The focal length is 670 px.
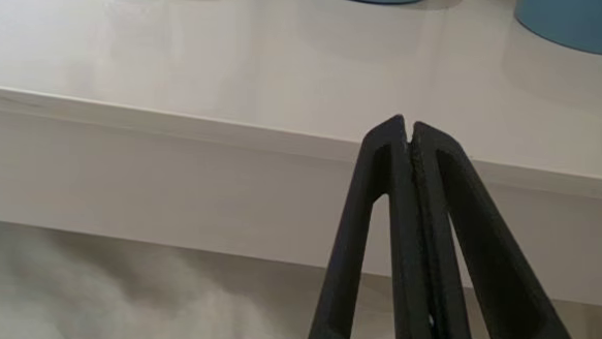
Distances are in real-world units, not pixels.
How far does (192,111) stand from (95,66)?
0.260 feet

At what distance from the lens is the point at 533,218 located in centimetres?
39.3

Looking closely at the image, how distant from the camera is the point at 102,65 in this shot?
42.6 centimetres

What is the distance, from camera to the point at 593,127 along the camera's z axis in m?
0.42

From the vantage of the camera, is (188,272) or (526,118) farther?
(188,272)

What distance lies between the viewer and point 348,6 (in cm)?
55.7

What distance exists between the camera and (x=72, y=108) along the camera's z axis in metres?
0.39

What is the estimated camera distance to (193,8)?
0.52 metres

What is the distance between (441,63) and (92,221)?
0.26 metres

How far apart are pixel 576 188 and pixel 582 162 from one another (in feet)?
0.06

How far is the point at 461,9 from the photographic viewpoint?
0.58 m

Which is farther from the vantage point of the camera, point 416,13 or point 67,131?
point 416,13

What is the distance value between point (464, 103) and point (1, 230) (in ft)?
1.68

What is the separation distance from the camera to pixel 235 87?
41.9cm

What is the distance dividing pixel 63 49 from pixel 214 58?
0.309 ft

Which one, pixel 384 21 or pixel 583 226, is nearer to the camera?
pixel 583 226

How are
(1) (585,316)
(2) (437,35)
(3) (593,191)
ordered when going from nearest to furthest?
(3) (593,191), (2) (437,35), (1) (585,316)

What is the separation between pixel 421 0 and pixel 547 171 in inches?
10.30

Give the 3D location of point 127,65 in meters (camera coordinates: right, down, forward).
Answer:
(-0.107, -0.065, 0.429)

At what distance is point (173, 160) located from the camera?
1.327ft

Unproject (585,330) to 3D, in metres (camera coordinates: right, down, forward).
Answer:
(0.289, 0.162, 0.664)

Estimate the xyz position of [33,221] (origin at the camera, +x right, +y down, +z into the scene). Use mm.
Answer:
(-174, 34, 454)

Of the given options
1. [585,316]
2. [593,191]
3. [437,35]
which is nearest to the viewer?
[593,191]
